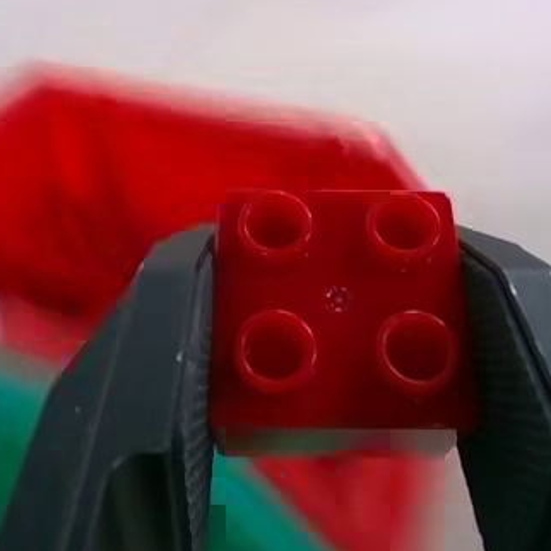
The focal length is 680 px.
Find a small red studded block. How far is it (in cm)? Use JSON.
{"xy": [339, 317], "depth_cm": 8.6}
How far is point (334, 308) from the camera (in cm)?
8.6
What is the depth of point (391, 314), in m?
0.085
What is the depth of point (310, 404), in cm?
8.1
